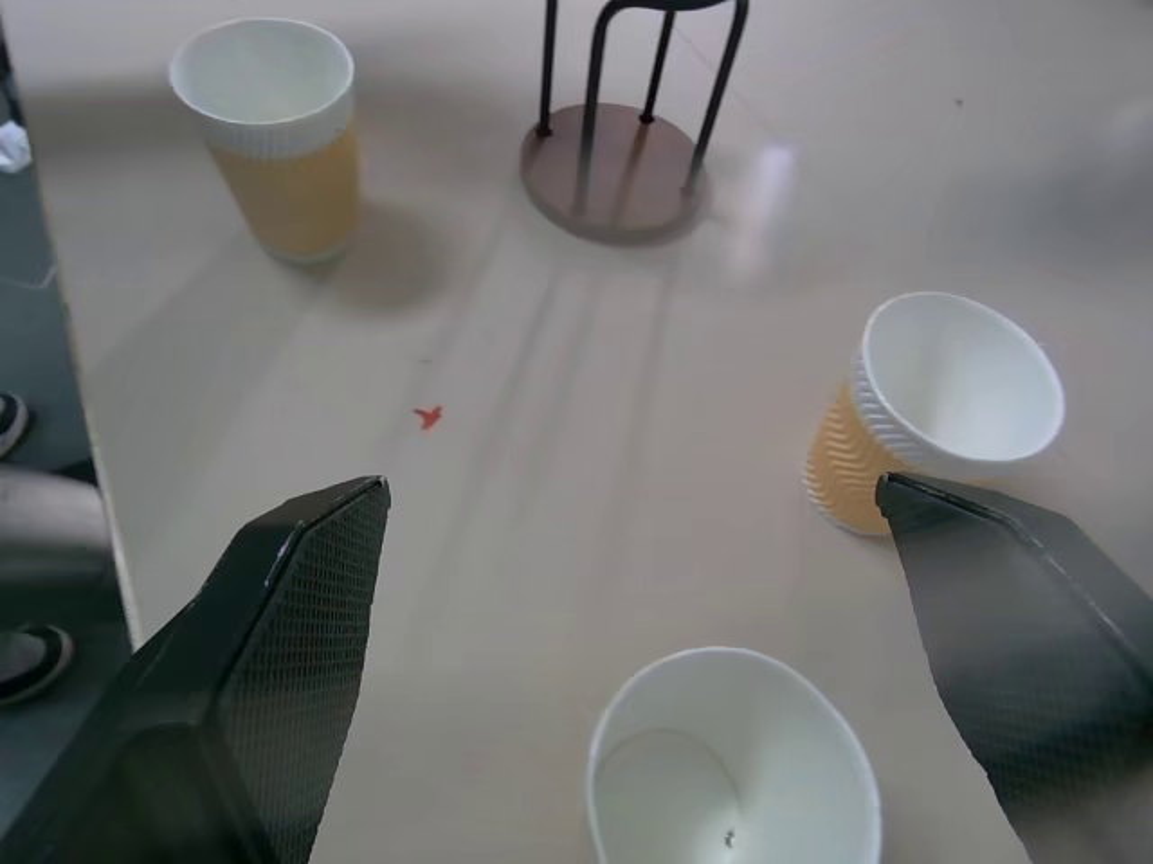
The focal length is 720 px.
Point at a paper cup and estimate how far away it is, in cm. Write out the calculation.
Position in the image: (265, 81)
Opposite edges: (220, 169), (352, 96)
Apparent size = √((352 − 220)² + (169 − 96)²) = 151 px
Actual size ≈ 6.4 cm
Distance from the camera = focal length × actual size / apparent size = 720 × 6.4 / 151 = 30.5 cm
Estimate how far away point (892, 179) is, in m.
0.41
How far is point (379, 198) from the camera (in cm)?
37.6
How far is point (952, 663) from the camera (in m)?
0.08
